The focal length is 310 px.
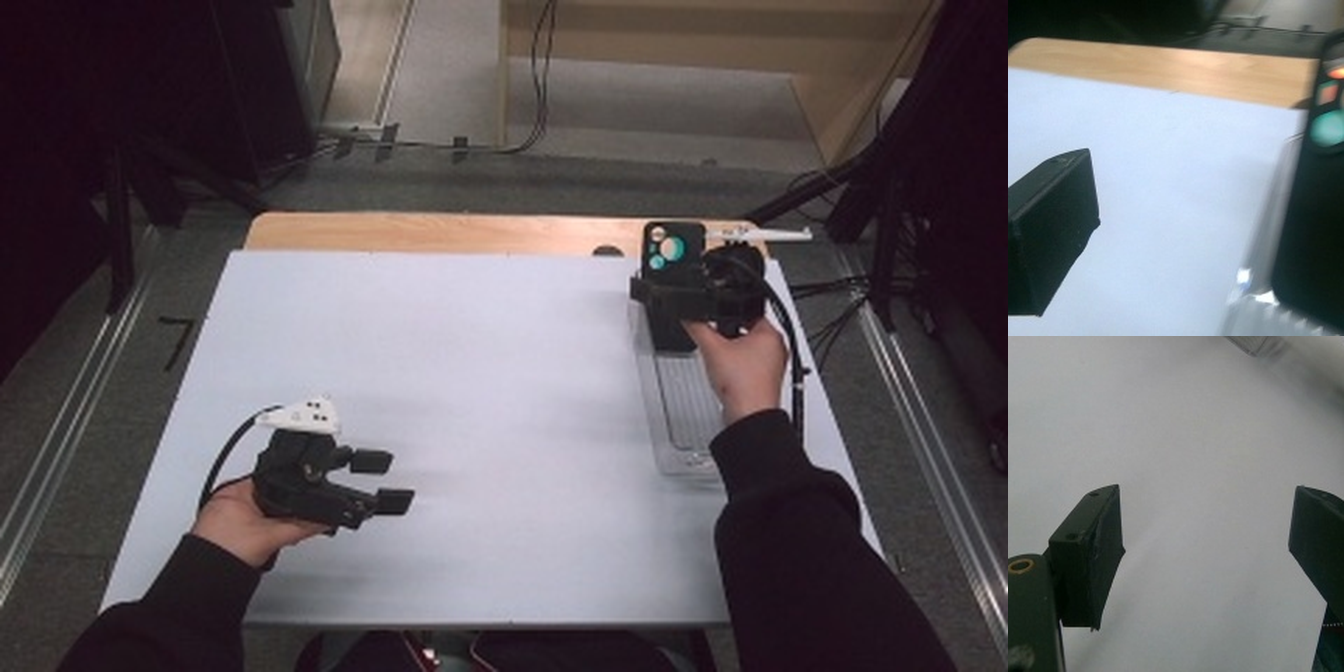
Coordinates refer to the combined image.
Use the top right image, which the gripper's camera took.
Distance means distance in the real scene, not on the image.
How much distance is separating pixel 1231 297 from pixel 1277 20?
1343mm

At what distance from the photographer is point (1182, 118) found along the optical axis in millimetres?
326

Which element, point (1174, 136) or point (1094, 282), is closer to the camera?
point (1094, 282)

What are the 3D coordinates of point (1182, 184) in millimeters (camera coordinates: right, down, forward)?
(7, 14, 276)

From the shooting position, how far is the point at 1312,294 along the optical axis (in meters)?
0.18

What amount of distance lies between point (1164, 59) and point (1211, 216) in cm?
27.6

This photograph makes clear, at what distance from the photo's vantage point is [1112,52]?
49.0 centimetres

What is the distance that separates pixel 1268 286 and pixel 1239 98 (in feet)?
0.71

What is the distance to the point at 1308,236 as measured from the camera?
17.4 centimetres

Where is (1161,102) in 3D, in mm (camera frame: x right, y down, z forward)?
(-16, -74, 351)

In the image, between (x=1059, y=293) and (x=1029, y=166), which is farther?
(x=1029, y=166)

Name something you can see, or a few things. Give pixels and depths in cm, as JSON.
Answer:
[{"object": "tray", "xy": [1256, 279], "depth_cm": 20.7}]

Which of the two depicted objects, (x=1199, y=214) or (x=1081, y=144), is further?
(x=1081, y=144)

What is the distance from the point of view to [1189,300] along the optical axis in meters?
0.22

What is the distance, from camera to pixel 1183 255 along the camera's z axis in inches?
9.31

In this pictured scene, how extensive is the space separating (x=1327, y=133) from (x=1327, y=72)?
0.03 m

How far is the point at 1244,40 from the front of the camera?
1260 mm

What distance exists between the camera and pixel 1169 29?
135.9 cm
